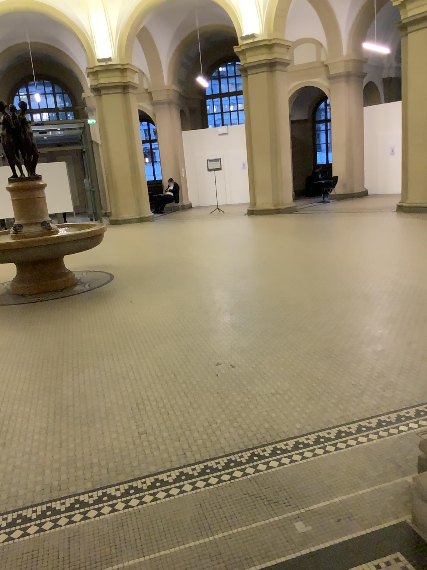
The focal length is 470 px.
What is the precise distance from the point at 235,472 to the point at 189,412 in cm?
67

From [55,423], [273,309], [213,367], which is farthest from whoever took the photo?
[273,309]

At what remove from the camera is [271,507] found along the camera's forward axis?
200 cm

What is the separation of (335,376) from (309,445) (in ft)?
2.72

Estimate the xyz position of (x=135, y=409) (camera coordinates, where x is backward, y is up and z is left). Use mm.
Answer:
(-2951, -820, 482)

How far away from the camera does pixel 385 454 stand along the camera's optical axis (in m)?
2.27

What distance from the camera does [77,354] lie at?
3.99 metres

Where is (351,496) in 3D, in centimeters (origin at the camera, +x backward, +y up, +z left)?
(-202, -93, -59)

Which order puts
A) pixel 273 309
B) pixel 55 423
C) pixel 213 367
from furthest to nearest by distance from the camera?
1. pixel 273 309
2. pixel 213 367
3. pixel 55 423

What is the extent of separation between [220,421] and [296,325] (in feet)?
5.47

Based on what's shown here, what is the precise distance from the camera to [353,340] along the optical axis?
3.72 m

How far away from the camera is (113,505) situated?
210cm

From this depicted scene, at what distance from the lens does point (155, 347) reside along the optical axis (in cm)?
399

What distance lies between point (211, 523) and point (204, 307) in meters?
3.08

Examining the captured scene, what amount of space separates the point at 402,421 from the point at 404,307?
6.77 feet

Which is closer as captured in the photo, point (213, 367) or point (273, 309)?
point (213, 367)

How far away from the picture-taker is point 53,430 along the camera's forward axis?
2.79m

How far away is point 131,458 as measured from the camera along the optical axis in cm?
243

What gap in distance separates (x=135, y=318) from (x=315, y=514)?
3145 mm

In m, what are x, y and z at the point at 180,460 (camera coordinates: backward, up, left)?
(-2.38, -0.92, 0.16)

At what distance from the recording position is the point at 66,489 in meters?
2.24
